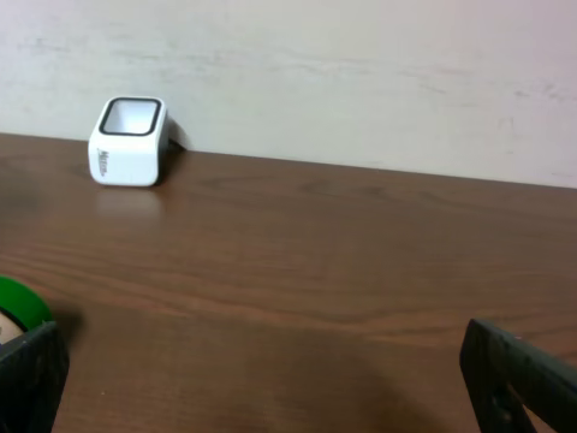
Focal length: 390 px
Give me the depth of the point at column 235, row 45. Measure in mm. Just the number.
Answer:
527
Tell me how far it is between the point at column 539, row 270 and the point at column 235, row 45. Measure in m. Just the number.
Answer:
0.452
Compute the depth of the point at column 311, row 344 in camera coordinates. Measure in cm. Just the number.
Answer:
30.4
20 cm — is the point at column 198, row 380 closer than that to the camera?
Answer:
No.
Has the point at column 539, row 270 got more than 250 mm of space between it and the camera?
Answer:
Yes.
